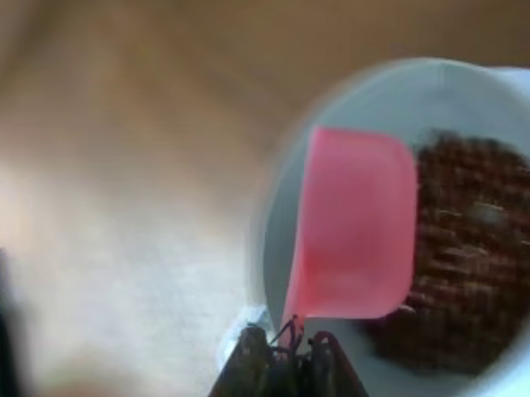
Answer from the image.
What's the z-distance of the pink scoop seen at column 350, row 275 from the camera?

It's roughly 10.4 centimeters from the lens.

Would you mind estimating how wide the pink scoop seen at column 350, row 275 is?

Somewhere near 2.3 centimeters.

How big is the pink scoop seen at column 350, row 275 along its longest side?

It's 3.7 centimeters long.

